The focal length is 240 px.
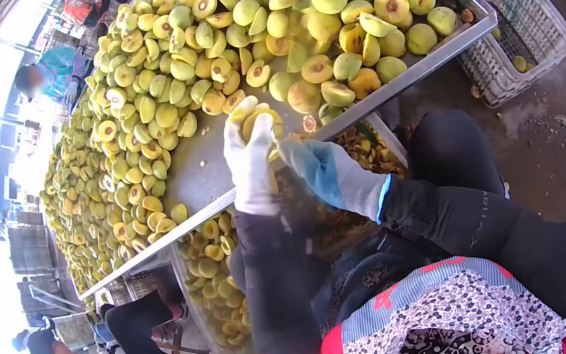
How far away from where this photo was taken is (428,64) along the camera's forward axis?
0.954ft

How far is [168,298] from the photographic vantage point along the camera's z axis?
1.065 m

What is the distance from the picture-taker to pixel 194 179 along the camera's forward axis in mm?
560

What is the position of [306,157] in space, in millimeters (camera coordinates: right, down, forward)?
(27, -22, 285)

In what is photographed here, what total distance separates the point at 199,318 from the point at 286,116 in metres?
0.769

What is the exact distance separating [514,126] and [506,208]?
652 mm

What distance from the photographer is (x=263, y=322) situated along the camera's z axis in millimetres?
307

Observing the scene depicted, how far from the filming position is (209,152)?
538mm

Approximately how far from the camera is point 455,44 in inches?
10.39

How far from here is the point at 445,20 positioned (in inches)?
11.19

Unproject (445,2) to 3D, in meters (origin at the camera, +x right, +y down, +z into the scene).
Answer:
(0.320, -0.338, 0.307)

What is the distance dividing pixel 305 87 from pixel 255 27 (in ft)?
0.512

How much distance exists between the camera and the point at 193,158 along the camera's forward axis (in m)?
0.571

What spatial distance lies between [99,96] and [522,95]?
1.405 meters

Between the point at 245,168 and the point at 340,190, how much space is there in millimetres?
126

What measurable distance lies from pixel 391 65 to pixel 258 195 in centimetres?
28.7

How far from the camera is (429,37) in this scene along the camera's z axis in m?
0.307

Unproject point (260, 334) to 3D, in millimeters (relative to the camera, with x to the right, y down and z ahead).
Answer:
(-36, 234, 305)
